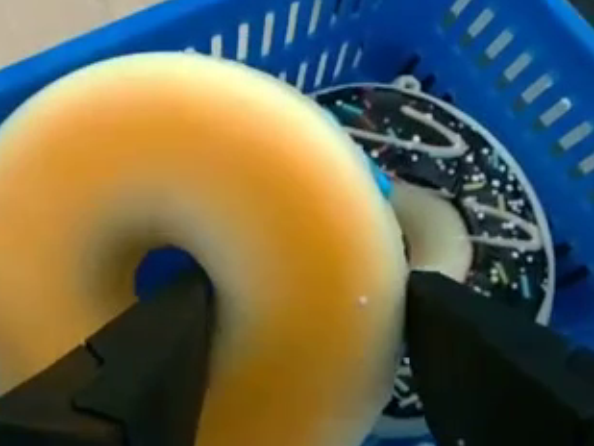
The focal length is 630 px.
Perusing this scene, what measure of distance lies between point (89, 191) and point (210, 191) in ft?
0.067

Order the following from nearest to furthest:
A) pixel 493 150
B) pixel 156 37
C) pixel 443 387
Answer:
pixel 443 387 → pixel 156 37 → pixel 493 150

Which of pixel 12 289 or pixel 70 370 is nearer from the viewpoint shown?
pixel 70 370

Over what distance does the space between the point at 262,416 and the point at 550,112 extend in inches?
3.86

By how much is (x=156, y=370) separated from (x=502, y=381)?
4.0 cm

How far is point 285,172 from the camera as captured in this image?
0.311 feet

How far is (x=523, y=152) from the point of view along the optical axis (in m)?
0.155

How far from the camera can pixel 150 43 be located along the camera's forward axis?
0.414 feet

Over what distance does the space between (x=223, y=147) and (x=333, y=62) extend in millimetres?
83

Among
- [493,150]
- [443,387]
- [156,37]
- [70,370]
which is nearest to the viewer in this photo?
[70,370]

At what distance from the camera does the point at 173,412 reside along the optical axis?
0.079 metres

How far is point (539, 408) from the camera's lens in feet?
0.224

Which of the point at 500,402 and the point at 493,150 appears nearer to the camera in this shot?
the point at 500,402

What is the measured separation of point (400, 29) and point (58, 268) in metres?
0.109

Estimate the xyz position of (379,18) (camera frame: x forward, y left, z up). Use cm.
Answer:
(16.3, -2.2, 5.5)

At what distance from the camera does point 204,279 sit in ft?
0.328

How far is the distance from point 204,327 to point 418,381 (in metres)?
0.035

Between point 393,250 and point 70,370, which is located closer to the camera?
point 70,370

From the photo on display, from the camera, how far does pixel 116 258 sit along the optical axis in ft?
0.334

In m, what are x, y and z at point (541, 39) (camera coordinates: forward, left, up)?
(0.142, -0.055, 0.042)

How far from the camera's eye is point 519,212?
0.503 feet

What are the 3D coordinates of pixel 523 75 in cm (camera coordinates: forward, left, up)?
(14.8, -5.3, 3.5)

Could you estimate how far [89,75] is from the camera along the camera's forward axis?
0.099 metres
